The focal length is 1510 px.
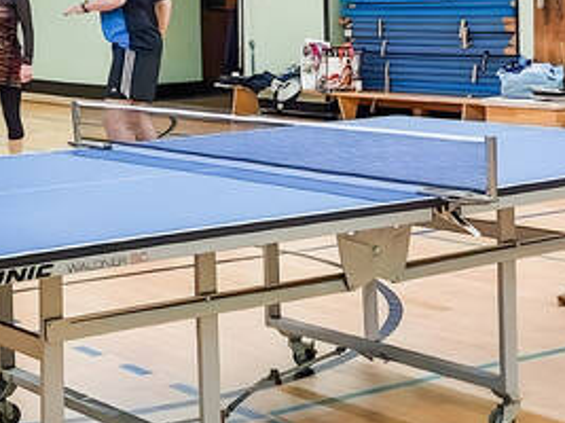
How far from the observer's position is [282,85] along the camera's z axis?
40.5ft

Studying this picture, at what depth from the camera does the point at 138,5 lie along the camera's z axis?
8335 mm

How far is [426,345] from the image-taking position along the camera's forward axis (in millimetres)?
4805

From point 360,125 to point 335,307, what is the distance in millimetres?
1048

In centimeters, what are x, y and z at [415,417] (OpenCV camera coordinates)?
(35, 54, 404)

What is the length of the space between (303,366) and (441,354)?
53 centimetres

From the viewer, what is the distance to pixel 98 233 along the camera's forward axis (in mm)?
2783

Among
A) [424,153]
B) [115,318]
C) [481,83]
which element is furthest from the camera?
[481,83]

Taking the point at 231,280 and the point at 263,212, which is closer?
the point at 263,212

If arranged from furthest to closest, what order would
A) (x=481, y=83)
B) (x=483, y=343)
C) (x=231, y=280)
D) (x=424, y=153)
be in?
1. (x=481, y=83)
2. (x=231, y=280)
3. (x=483, y=343)
4. (x=424, y=153)

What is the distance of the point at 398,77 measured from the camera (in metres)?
11.7

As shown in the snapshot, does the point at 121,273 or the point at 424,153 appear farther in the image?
the point at 121,273

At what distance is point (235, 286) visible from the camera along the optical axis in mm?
5729

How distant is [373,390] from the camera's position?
14.2 ft

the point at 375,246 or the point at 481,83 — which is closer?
the point at 375,246

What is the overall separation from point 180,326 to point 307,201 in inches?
80.7

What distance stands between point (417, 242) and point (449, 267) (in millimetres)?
3020

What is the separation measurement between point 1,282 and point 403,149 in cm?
175

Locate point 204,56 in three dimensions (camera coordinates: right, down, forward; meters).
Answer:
(-0.81, -1.62, 15.63)

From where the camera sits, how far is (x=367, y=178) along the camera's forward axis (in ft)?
11.7

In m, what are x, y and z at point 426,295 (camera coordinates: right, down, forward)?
(0.52, 0.31, 5.62)

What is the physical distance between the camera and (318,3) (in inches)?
491

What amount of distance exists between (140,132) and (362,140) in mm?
2266
